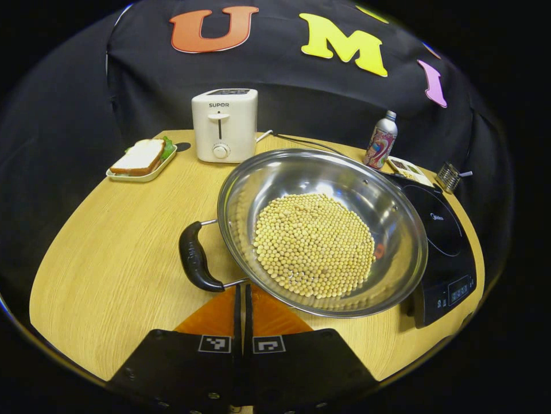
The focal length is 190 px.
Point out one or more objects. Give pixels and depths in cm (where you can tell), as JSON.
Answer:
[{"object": "sandwich tray", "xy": [142, 158], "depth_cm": 27.7}, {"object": "steel pot", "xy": [321, 230], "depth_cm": 23.7}, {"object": "bottle", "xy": [380, 141], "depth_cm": 37.6}, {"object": "small snack dish", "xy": [407, 167]}, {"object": "white toaster", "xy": [225, 123], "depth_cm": 27.9}, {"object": "black induction cooktop", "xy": [442, 253]}]

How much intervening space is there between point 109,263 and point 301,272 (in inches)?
9.57

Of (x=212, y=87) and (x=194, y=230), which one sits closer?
(x=194, y=230)

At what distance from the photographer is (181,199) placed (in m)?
0.262

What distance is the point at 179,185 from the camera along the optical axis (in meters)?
0.286

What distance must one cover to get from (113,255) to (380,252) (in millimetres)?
364

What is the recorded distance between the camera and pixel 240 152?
1.081ft

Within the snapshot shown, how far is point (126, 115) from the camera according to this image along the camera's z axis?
41.4 cm

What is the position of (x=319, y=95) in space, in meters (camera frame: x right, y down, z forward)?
(0.164, -0.421, 0.503)

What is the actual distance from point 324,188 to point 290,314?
0.228 meters

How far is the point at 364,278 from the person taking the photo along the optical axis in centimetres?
19.2

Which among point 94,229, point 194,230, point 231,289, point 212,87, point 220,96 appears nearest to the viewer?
point 231,289

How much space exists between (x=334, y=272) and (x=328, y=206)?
0.114m

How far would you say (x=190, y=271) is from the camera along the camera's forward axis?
0.127 meters

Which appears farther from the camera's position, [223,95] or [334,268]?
[223,95]

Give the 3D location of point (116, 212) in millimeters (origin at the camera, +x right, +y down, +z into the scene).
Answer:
(-255, 8, 214)

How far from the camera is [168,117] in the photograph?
1.599 ft

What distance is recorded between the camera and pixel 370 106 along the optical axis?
1.712ft
